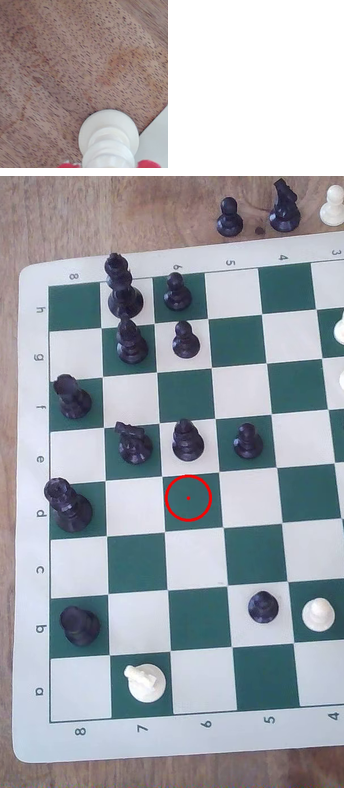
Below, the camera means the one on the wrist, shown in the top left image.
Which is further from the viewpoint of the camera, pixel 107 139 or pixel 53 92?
pixel 53 92

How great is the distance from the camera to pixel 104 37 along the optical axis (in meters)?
0.147

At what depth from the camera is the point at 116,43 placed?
148 millimetres

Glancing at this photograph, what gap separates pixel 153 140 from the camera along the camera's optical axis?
0.155 m

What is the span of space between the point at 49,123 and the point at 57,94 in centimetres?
1.3

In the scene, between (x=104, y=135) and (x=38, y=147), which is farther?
(x=38, y=147)

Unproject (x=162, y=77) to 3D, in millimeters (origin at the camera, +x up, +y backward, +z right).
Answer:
(3, -150, 32)

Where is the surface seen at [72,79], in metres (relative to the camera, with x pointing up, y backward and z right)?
(0.002, -0.152, -0.005)

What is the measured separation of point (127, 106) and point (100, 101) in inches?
0.47

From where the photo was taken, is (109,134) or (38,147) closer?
(109,134)

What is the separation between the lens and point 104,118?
0.148 meters

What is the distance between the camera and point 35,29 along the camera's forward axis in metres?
0.148

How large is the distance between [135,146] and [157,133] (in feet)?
0.042

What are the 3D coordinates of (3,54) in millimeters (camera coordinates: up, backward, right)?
(13, -151, -34)

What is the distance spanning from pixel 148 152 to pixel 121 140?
2.6 cm

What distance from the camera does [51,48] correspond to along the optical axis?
0.492 feet

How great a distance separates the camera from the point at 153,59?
14.8 centimetres

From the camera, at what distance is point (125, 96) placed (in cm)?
15.3

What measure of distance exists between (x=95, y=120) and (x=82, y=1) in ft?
0.161

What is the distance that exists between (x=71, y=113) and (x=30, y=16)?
0.045m

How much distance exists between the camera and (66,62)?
15.1cm
